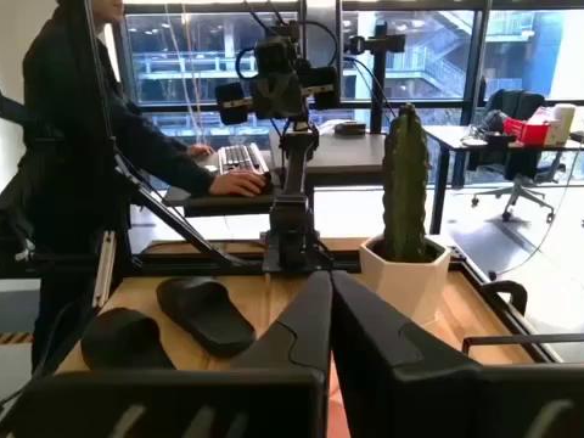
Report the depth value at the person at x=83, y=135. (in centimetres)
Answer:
77.9 centimetres
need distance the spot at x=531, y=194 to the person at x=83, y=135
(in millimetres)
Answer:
3848 millimetres
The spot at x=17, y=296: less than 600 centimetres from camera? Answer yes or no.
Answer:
yes
